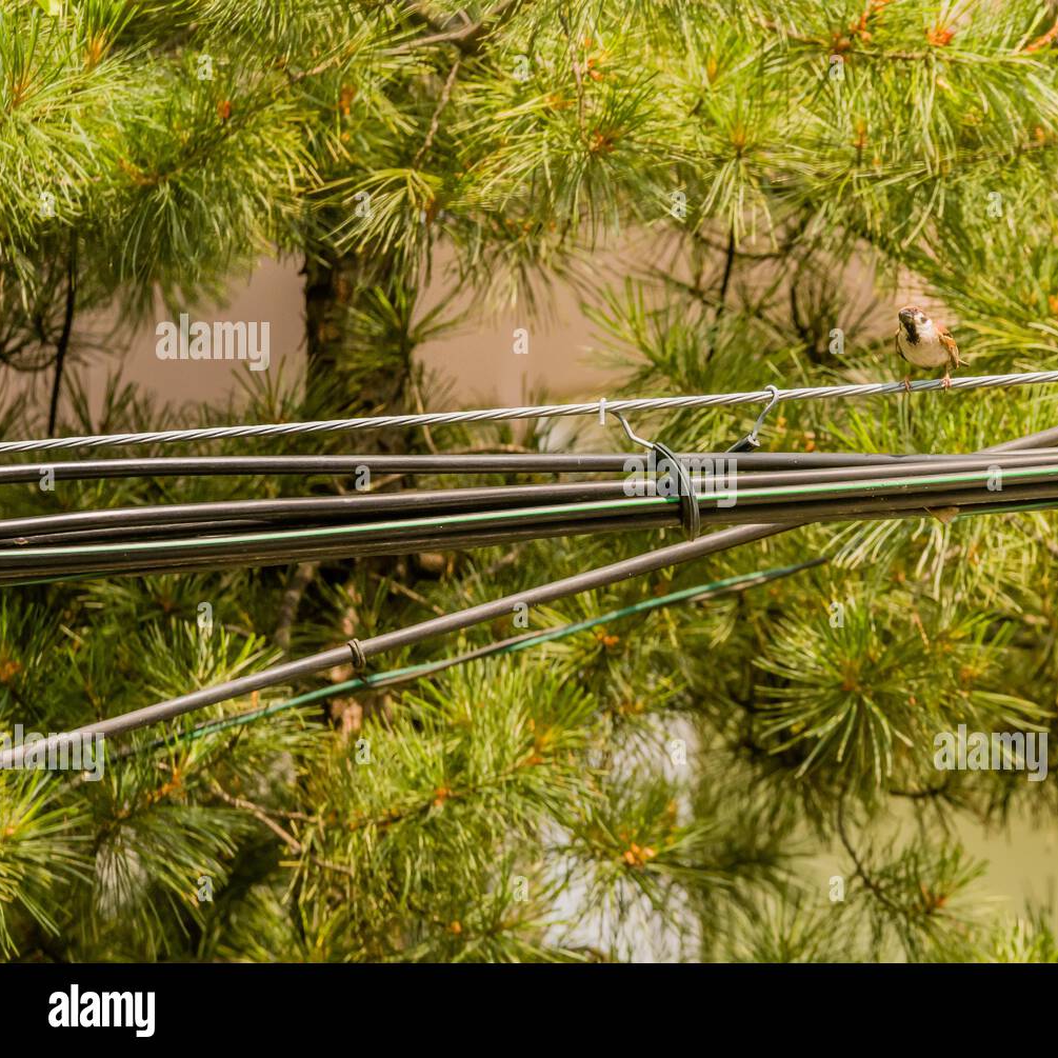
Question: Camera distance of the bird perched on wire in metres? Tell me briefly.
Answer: 3.07 m.

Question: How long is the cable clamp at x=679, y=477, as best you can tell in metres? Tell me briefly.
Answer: About 0.18 m.

